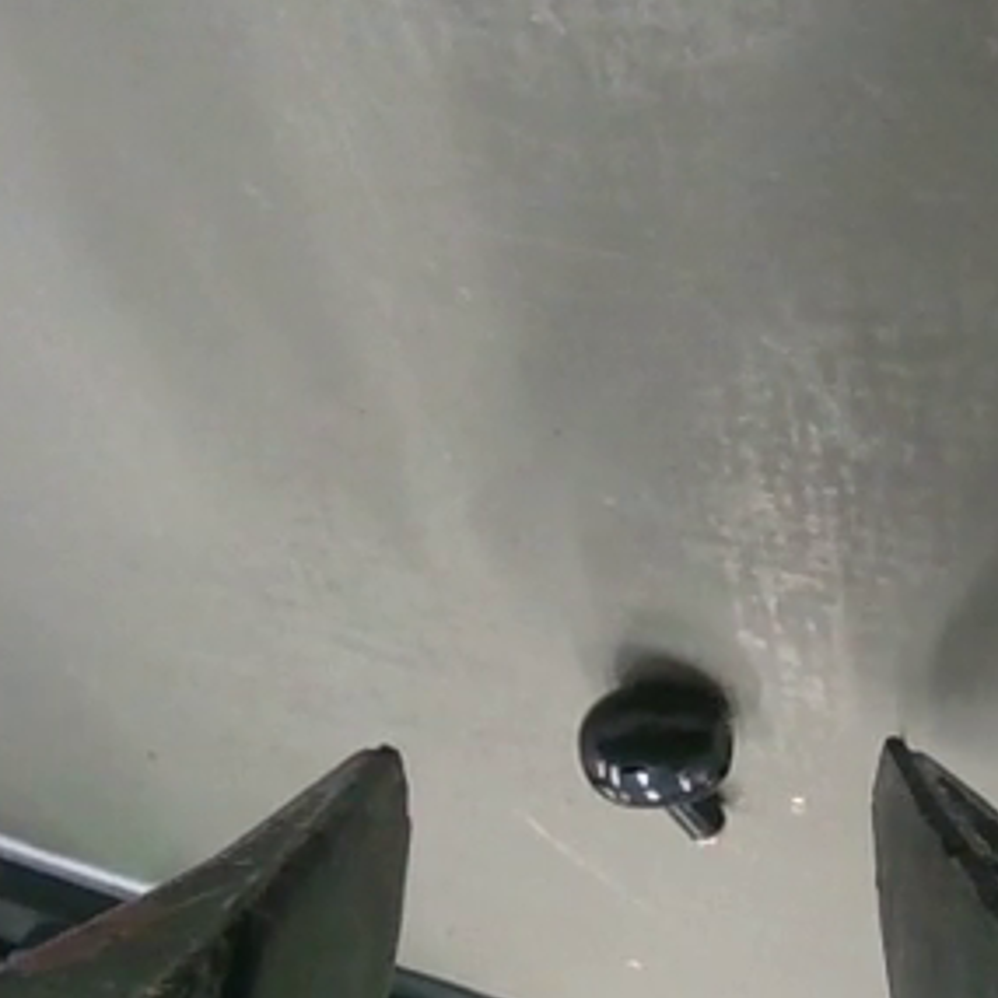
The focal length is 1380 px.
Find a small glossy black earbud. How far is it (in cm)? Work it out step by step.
Pixel: (656, 737)
Edge pixels: (578, 742), (731, 762)
Size in pixels = sqrt((731 - 578)^2 + (762 - 742)^2) = 154 px
Physical size ≈ 1.8 cm
Depth = focal length * physical size / size in pixels = 1380 * 1.8 / 154 = 16.1 cm
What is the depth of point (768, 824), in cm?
18.4
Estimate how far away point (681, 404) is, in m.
0.13
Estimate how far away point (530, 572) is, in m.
0.16
